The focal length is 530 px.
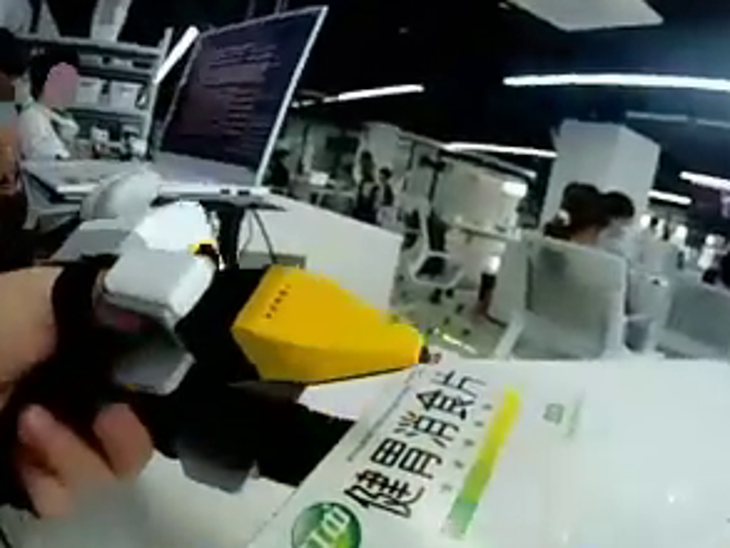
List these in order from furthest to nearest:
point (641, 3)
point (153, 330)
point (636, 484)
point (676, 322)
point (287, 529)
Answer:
point (641, 3) → point (676, 322) → point (636, 484) → point (153, 330) → point (287, 529)

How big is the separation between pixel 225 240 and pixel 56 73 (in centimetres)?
169.6

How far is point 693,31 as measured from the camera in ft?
10.093

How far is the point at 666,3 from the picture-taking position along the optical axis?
9.486 feet

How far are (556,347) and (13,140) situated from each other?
1.793 metres

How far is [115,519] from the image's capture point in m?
0.223

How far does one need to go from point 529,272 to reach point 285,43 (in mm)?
1391

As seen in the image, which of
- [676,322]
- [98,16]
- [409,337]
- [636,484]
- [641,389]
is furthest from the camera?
[98,16]

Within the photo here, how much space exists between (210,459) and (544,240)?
1682 millimetres

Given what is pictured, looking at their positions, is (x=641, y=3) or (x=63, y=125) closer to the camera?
(x=63, y=125)

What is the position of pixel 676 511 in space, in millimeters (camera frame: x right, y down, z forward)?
(235, 174, 318)

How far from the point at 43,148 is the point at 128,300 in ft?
6.601

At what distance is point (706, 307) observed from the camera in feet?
7.439

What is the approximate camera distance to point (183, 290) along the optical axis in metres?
0.142

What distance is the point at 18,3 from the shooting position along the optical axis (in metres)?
2.831

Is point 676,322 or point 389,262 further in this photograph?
point 676,322

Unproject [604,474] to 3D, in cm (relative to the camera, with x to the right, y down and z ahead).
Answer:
(19.1, 15.7, 36.8)

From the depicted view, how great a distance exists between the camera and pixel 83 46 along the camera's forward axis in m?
3.457

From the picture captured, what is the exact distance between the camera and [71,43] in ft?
11.194

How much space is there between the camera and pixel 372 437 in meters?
0.121

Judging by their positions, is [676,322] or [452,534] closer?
[452,534]

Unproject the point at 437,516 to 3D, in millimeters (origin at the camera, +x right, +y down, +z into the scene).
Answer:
(15, 50, 100)

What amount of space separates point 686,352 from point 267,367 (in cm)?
275.8
